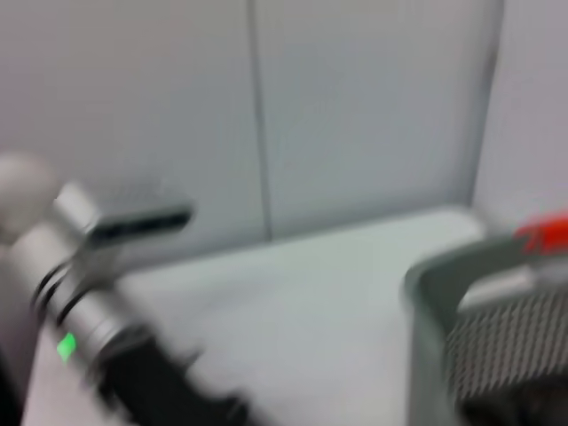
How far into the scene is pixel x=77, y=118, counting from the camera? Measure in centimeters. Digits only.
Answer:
63.8
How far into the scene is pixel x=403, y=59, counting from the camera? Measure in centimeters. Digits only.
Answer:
69.0
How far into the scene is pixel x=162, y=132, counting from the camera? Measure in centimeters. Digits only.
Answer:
67.0
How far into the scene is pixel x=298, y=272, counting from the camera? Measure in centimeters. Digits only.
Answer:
70.9
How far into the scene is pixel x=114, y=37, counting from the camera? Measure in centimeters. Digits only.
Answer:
60.1
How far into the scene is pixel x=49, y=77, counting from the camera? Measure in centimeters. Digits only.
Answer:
60.8
